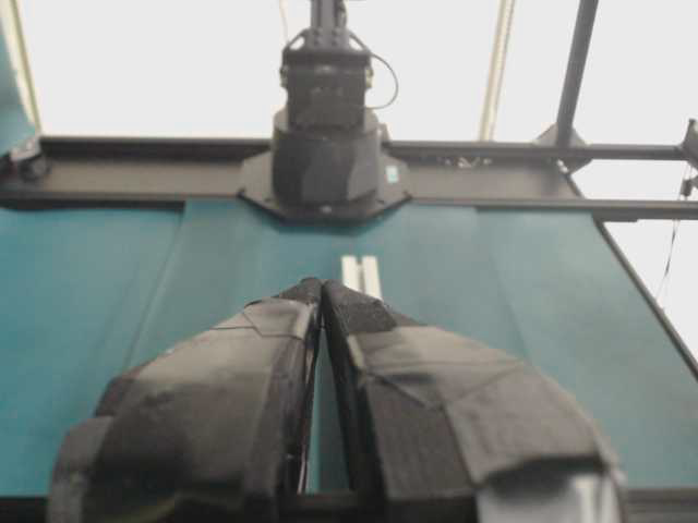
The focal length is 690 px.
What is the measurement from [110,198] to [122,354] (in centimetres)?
21.8

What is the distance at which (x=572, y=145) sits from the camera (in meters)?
0.854

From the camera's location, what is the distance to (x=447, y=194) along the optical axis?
73.8cm

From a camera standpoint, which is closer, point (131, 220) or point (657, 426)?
point (657, 426)

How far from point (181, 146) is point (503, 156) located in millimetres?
375

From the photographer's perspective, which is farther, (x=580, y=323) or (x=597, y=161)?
(x=597, y=161)

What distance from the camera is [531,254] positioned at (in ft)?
2.205

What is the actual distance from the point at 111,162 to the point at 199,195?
137 mm

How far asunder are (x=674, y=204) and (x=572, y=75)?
197 mm

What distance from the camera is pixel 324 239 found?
65.3 cm

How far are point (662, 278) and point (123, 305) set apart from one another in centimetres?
52.1

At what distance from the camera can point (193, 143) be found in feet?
2.579

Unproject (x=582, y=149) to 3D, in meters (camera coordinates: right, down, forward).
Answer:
(0.296, -0.129, 0.832)

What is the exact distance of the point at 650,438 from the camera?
0.502 m

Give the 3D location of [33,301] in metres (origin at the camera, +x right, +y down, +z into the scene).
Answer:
(-0.257, 0.037, 0.586)

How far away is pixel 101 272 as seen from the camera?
2.035 ft

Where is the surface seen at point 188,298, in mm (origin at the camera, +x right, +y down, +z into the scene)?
(-124, 34, 581)

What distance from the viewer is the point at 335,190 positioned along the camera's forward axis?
26.25 inches

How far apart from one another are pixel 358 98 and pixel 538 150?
29.2cm

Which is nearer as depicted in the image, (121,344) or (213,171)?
(121,344)

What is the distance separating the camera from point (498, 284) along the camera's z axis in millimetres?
620
